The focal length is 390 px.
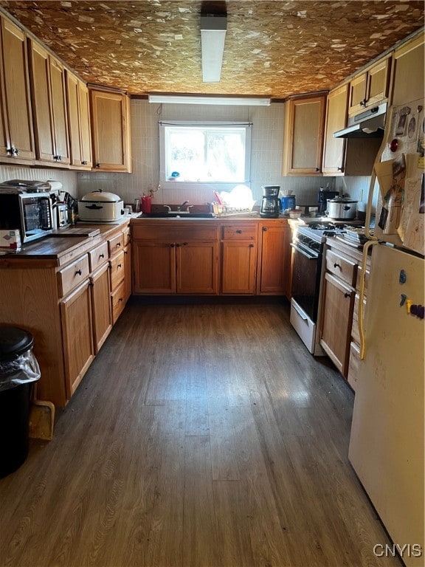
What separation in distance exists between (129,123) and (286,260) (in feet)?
7.39

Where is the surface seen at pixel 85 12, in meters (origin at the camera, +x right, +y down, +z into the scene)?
(-0.71, -1.50, 2.17)

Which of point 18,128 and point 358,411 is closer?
point 358,411

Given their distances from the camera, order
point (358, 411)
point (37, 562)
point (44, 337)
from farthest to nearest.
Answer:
point (44, 337)
point (358, 411)
point (37, 562)

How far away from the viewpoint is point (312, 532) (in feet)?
4.79

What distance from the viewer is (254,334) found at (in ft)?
11.2

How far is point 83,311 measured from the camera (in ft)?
7.87

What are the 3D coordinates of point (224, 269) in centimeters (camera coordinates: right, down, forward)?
(13, -14, 409)

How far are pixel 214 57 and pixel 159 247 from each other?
182cm

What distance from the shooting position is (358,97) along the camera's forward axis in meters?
3.19

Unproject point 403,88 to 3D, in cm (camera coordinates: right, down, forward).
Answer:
(70, -71, 143)

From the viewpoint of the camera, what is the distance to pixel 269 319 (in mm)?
3801

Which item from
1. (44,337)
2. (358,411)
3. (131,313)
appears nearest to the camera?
(358,411)

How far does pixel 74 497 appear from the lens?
1.61 metres

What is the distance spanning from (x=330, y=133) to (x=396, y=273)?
2.80 metres

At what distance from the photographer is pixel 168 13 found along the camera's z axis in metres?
2.17

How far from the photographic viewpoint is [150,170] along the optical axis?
4.48 m

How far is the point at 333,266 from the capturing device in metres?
2.65

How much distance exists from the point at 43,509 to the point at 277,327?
2.44 meters

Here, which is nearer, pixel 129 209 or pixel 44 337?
pixel 44 337

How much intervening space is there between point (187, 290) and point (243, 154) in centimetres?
173

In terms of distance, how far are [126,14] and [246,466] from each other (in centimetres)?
246

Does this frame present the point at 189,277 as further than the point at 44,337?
Yes
